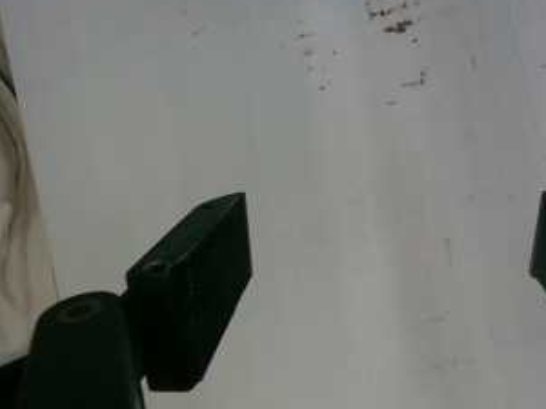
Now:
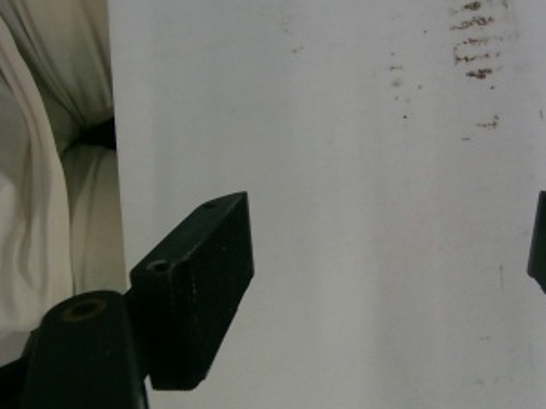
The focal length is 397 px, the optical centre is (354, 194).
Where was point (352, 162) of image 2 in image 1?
[270, 145]
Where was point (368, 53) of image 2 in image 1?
[274, 23]
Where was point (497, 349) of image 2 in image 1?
[452, 330]
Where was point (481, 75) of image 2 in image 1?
[400, 29]
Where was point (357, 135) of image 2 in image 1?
[273, 115]
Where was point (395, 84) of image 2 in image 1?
[307, 53]
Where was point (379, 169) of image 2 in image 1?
[300, 149]
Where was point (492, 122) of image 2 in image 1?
[419, 80]
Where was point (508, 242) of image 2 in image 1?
[452, 211]
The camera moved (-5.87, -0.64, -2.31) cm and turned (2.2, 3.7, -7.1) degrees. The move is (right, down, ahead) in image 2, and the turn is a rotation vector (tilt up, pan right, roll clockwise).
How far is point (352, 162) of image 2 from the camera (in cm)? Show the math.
Match in image 1: (270, 145)
Lens distortion: small
Corrected for the turn = (270, 145) rotated by (-2.2, -3.7, 7.1) degrees = (249, 148)
Parallax in x = 249 - 352 = -103 px
Pixels from centre = 249 - 354 = -105 px
Depth = (focal length × move right - pixels from centre × move ahead) / parallax = (397 × (-5.87) - (-105) × (-2.31)) / (-103) = (-2330.39 - 242.55) / (-103) = -2572.94 / (-103) = 25.0 cm
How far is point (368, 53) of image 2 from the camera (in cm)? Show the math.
Match in image 1: (274, 23)
Lens distortion: small
Corrected for the turn = (274, 23) rotated by (-2.2, -3.7, 7.1) degrees = (269, 29)
Parallax in x = 269 - 368 = -99 px
Pixels from centre = 269 - 354 = -85 px
Depth = (focal length × move right - pixels from centre × move ahead) / parallax = (397 × (-5.87) - (-85) × (-2.31)) / (-99) = (-2330.39 - 196.35) / (-99) = -2526.74 / (-99) = 25.5 cm
